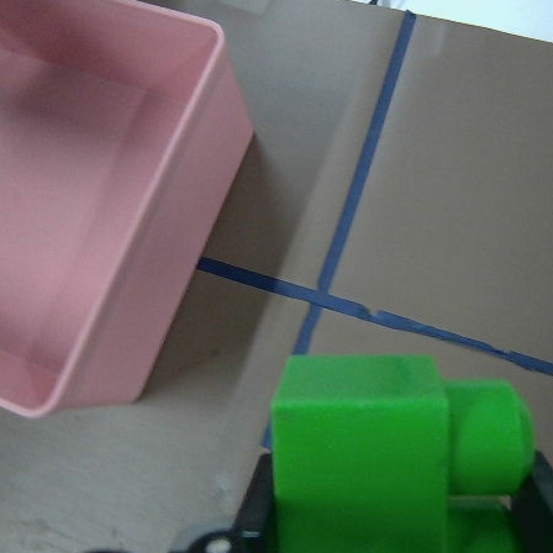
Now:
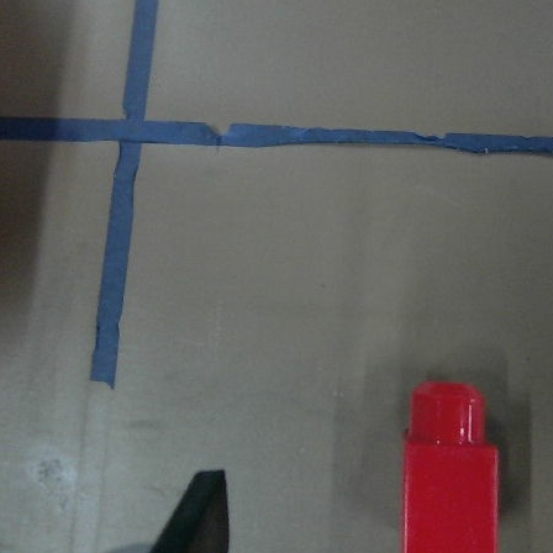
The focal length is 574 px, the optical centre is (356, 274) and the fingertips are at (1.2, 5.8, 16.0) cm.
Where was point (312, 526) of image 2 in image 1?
out of view
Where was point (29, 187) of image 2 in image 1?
[250, 316]
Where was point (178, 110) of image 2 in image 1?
[349, 293]
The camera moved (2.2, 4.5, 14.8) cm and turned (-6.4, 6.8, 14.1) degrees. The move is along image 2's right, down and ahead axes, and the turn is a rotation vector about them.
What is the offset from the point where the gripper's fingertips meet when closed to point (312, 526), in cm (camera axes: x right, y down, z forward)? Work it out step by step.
Match in image 1: out of view, so can't triangulate
Depth ≈ 21.9 cm
Right of the camera = (x - centre x) * depth / focal length = (312 - 356) * 21.9 / 574 = -1.7 cm
Down from the camera = (y - centre y) * depth / focal length = (526 - 274) * 21.9 / 574 = 9.6 cm
From the fingertips = (right, down, depth) - fingertips = (-1.7, 9.6, 21.9) - (1.2, 5.8, 16.0) = (-2.9, 3.8, 5.9) cm
If I closed now, would that point be between the fingertips? no
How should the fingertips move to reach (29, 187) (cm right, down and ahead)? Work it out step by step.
Match in image 1: (250, 316)
Lens distortion: small
Corrected for the turn = (250, 316) rotated by (6.4, -6.8, -14.1) degrees = (185, 286)
Shift in x = 185 - 29 = 156 px
Pixels from centre = 185 - 356 = -171 px
Depth = (focal length * move right - pixels from centre * move ahead) / shift = (574 * 2.2 - (-171) * 14.8) / 156 = (1262.8 - (-2530.8)) / 156 = 3793.6 / 156 = 24.3 cm
Right of the camera = (x - centre x) * depth / focal length = (29 - 356) * 24.3 / 574 = -13.8 cm
Down from the camera = (y - centre y) * depth / focal length = (187 - 274) * 24.3 / 574 = -3.7 cm
From the fingertips = (right, down, depth) - fingertips = (-13.8, -3.7, 24.3) - (1.2, 5.8, 16.0) = (-15.0, -9.5, 8.3) cm
If I closed now, would that point be between the fingertips? no
